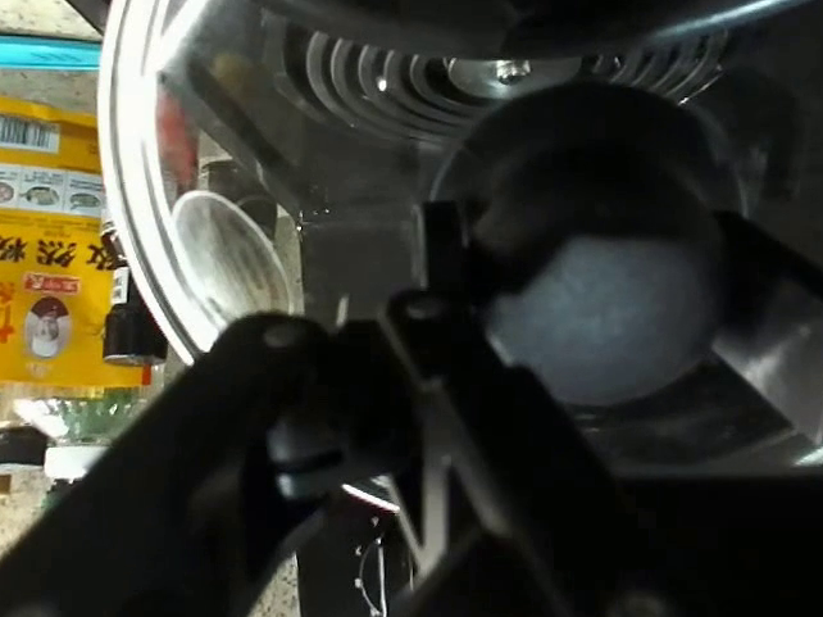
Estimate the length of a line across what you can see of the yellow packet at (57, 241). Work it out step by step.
True size ≈ 16.3 cm
Edge pixels: (34, 382), (78, 114)
Size in pixels = √((78 − 34)² + (382 − 114)²) = 272 px
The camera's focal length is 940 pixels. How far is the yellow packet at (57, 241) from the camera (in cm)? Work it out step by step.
Distance = focal length × true size / size in pixels = 940 × 16.3 / 272 = 56.3 cm
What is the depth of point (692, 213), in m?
0.15
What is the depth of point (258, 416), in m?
0.10
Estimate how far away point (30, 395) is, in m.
0.54
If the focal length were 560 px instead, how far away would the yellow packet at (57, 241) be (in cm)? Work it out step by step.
Distance = focal length × true size / size in pixels = 560 × 16.3 / 272 = 33.6 cm
